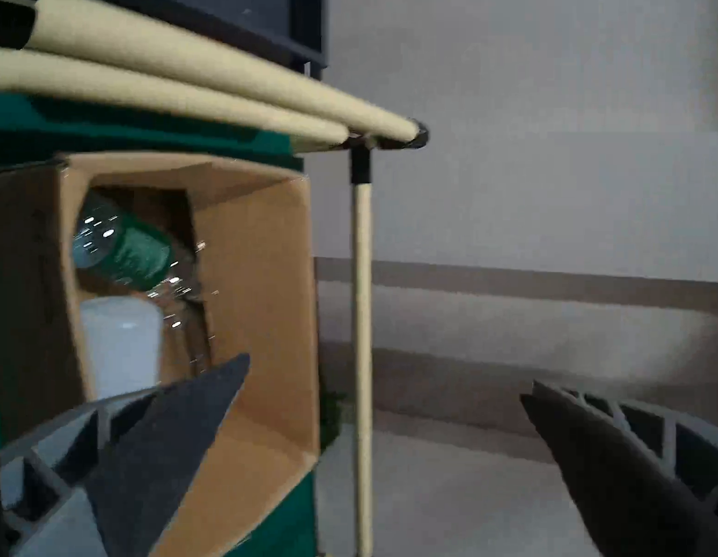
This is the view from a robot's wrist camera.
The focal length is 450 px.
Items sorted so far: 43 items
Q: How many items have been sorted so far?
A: 43 items
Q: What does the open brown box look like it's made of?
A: Cardboard
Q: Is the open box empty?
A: No, it has things inside.
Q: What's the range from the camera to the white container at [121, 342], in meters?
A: 0.36 meters
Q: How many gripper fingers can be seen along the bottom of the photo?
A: There are two gripper fingers visible.
